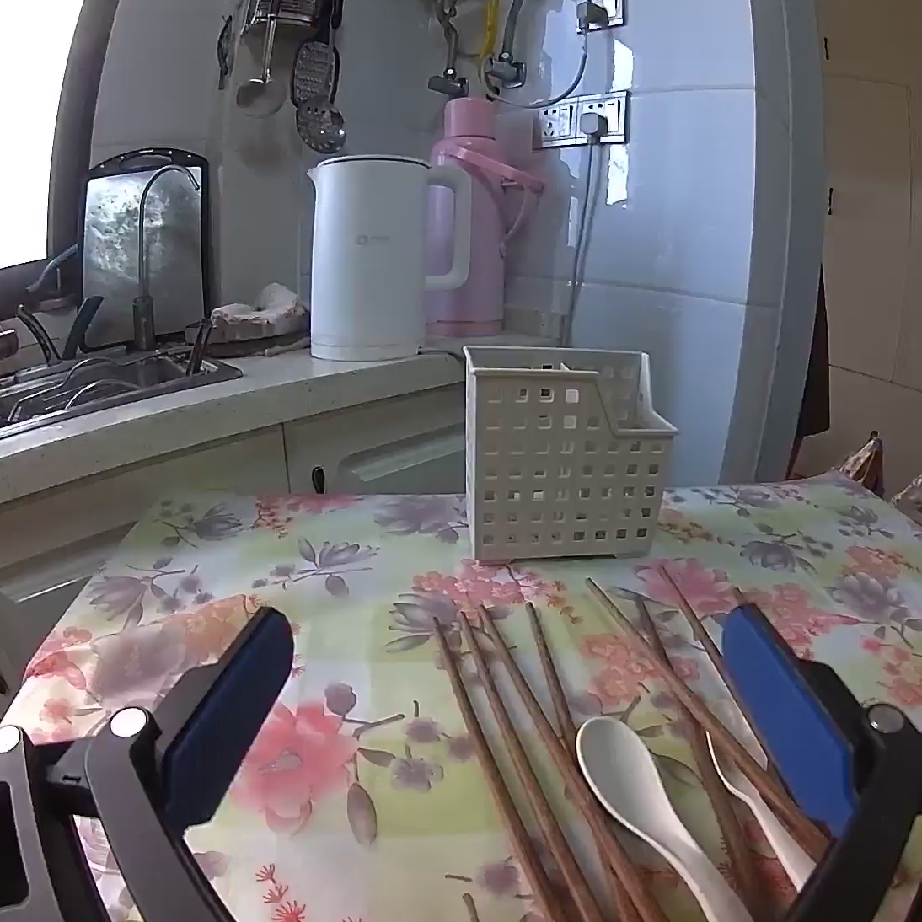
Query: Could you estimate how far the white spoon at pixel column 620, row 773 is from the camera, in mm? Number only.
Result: 207
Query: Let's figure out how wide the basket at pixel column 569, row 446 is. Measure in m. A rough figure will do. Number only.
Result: 0.15
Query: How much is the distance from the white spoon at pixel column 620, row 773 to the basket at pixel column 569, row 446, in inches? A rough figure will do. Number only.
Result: 9
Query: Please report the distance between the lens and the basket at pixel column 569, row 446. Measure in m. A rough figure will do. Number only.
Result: 0.36
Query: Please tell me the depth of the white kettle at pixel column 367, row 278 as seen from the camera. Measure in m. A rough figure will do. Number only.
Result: 0.56
